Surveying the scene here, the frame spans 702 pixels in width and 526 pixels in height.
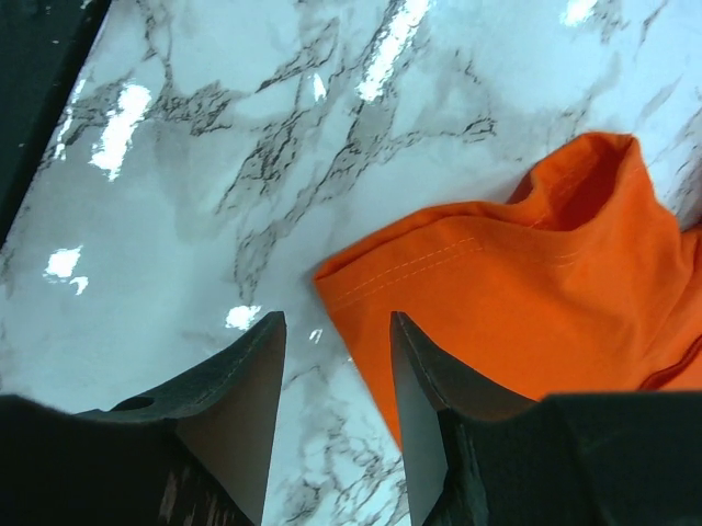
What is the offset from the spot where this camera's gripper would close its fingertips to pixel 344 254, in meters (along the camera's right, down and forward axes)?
(0.003, -0.024, 0.019)

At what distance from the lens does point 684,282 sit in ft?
0.64

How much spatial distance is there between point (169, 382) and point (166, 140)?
0.287 ft

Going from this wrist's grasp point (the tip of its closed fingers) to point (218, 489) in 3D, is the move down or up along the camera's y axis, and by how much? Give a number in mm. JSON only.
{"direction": "down", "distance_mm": 21}

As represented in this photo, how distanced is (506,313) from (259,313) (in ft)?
0.34

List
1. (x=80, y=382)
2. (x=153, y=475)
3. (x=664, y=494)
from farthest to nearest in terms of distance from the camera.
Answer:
1. (x=80, y=382)
2. (x=153, y=475)
3. (x=664, y=494)

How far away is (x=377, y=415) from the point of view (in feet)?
0.66

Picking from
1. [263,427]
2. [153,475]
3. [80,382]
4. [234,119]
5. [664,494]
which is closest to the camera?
[664,494]

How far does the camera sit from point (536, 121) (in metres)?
0.17

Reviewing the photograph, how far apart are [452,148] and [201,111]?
0.296ft

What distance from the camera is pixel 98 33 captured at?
5.03 inches

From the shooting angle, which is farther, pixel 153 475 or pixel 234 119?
pixel 234 119

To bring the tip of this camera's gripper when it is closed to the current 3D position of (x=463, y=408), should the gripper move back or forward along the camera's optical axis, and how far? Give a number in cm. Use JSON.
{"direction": "back", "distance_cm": 8.0}

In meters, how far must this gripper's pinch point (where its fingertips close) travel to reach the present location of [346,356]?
0.04

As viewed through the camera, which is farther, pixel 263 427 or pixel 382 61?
pixel 382 61

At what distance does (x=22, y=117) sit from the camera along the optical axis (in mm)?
131

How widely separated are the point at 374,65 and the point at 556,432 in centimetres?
13.9

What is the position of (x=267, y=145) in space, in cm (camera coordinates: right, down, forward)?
(-3.0, -4.1, 14.9)

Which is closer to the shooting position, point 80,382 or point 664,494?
point 664,494

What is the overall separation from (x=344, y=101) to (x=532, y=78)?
0.07m

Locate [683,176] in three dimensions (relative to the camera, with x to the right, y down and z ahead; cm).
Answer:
(14.6, -3.9, 18.8)

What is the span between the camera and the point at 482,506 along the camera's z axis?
5.4 centimetres

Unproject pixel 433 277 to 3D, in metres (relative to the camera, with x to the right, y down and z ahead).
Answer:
(0.032, 0.005, 0.174)

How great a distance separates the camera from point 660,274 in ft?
0.63

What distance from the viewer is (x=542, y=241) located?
165mm

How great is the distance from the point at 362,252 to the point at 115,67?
102 millimetres

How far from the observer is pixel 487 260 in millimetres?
175
